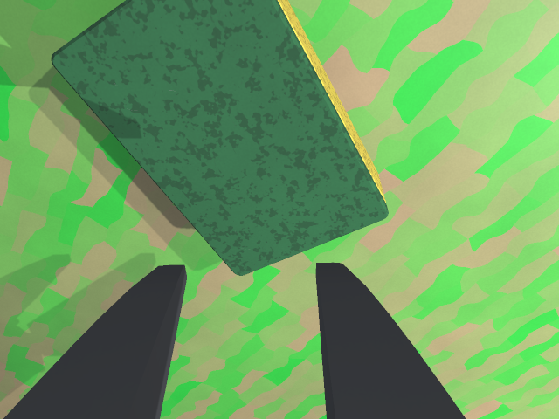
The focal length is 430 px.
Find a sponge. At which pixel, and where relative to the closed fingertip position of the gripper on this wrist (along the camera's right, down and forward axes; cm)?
[229, 122], offset (-1.0, -4.6, 3.6)

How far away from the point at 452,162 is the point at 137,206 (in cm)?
15.0

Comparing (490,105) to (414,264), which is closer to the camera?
(490,105)

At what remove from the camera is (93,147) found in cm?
19.5

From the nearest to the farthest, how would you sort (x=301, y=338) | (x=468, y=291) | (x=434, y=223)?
(x=434, y=223)
(x=468, y=291)
(x=301, y=338)

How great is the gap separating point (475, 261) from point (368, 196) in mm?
95

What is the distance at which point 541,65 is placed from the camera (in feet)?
0.541

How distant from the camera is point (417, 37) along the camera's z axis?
161 millimetres

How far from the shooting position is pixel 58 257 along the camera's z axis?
0.777 feet

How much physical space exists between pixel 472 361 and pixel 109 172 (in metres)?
0.243

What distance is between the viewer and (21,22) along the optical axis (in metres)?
0.164

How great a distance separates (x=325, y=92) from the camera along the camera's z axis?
0.474ft

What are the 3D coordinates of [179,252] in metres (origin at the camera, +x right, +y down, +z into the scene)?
(-0.053, 0.023, 0.231)

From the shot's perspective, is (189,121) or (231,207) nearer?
(189,121)

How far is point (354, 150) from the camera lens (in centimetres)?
15.6

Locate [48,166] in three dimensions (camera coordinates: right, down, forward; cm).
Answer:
(-10.8, -2.0, 20.2)

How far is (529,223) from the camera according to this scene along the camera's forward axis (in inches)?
8.23

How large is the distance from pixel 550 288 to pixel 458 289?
4.9cm
